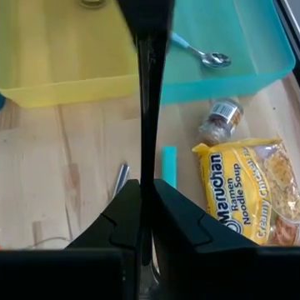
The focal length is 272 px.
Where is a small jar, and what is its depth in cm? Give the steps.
Pixel: (220, 121)
Endpoints: (209, 142), (234, 101)
Apparent span = √((234 - 209)² + (142 - 101)²) = 48 px
Physical span ≈ 6.2 cm
Depth = focal length · physical span / apparent span = 272 · 6.2 / 48 = 35.1 cm
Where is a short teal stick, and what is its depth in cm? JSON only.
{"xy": [169, 167], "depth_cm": 34.6}
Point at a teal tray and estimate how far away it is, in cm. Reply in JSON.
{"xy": [259, 50], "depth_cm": 41.0}
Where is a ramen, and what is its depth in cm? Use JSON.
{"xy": [259, 191], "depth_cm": 31.0}
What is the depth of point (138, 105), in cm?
38.4
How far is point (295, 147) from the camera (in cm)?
37.0
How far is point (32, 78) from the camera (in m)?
0.392
